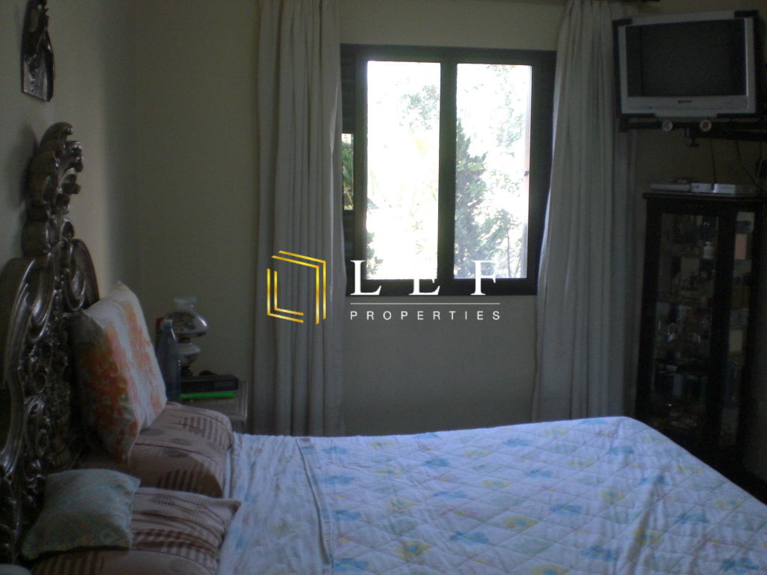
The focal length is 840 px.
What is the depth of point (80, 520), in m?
1.751
